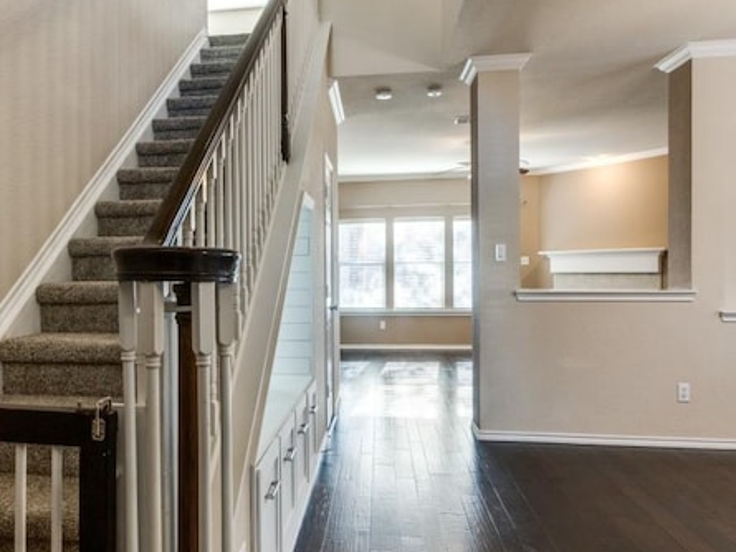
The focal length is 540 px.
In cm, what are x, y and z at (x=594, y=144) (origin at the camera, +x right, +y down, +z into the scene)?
(265, -157, 675)

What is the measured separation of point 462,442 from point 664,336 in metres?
1.57

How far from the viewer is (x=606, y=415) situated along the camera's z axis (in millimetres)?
4089

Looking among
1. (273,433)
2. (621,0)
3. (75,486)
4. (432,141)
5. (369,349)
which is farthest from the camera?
(369,349)

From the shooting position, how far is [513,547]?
2601 millimetres

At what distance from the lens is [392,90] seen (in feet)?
14.4

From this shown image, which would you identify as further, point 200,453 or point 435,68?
point 435,68

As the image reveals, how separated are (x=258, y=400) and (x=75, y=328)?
0.95 m

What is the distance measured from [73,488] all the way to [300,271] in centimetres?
209

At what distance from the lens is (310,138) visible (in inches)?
112

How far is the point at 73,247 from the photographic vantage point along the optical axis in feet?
7.65

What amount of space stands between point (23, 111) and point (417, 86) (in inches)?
120

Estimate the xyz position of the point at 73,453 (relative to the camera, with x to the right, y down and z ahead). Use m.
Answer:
(-0.91, 0.55, 1.59)

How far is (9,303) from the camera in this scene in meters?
1.96

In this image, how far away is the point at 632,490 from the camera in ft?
10.9

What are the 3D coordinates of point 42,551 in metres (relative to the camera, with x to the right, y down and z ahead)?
(-0.88, 0.74, 1.39)

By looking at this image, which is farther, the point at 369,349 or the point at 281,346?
the point at 369,349

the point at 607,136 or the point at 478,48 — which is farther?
the point at 607,136

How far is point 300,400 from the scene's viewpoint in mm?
2721

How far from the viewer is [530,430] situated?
4.09 meters

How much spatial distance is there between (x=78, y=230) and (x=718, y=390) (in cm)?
419

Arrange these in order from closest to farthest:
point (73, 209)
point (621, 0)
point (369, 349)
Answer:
point (73, 209), point (621, 0), point (369, 349)

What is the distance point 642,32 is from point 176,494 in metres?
3.78
